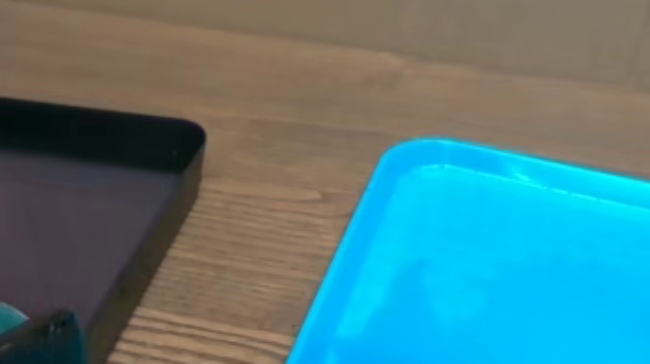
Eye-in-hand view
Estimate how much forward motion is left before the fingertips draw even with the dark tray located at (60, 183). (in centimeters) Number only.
25.5
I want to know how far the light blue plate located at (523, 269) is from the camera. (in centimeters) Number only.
35.6
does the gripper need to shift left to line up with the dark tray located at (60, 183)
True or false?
true
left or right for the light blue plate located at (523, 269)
right
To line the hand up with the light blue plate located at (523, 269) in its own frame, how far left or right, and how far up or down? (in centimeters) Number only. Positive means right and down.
(8.5, 15.9)
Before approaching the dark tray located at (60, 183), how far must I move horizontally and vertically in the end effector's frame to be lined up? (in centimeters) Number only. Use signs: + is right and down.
(-20.1, 12.6)
